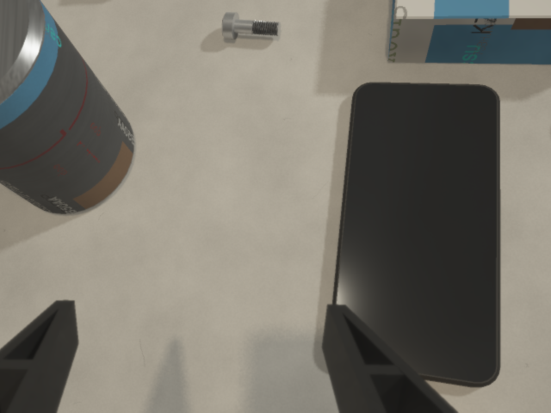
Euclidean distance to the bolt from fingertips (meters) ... 0.222
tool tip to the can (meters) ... 0.127
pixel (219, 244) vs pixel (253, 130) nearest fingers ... pixel (219, 244)
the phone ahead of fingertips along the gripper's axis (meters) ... 0.118
